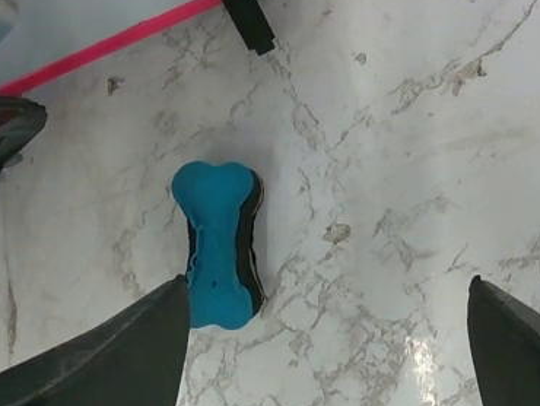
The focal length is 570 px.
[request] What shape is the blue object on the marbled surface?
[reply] It is shaped like a bone, with rounded lobes at the ends and a narrower middle.
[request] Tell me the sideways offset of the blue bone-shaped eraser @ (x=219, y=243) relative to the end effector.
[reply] Left by 4.8 cm
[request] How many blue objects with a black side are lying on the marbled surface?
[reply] Just one
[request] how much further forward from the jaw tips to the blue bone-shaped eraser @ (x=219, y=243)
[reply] 7.2 cm
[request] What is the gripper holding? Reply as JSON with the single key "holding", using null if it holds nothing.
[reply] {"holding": null}
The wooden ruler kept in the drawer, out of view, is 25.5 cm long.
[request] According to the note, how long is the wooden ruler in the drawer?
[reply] The wooden ruler is 25.5 cm long.
